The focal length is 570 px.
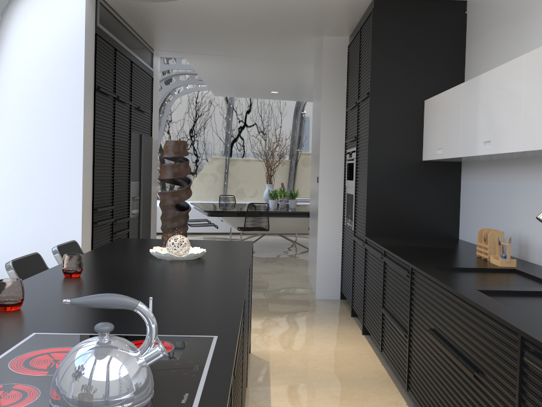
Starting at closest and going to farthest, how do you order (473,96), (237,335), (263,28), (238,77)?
(237,335) < (473,96) < (263,28) < (238,77)

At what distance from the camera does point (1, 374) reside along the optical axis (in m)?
1.40

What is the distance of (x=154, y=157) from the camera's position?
24.5 feet

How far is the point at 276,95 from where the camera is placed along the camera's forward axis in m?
10.9

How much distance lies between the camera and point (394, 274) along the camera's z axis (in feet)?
12.6

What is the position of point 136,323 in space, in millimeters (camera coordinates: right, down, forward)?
(-445, 397, 1896)

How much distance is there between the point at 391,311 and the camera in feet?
12.7

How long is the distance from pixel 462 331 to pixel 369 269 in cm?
218

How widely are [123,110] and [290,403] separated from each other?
365 centimetres

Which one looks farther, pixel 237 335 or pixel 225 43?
pixel 225 43

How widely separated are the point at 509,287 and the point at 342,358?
1.86 m

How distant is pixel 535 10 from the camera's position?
3.55 meters

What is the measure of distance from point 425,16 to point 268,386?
3.26m

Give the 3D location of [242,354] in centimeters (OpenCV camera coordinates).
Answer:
(-12, 63, 239)

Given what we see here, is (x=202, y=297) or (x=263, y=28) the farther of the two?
(x=263, y=28)

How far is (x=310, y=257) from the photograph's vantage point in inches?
287

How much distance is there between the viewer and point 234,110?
12586 mm

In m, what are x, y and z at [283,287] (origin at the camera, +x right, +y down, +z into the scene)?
(0.15, 1.02, 6.95)

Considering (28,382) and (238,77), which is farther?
(238,77)

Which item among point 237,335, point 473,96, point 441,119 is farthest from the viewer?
point 441,119

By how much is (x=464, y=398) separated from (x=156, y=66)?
6073 mm

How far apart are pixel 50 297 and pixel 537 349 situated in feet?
5.84

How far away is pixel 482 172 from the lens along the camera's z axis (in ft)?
14.4
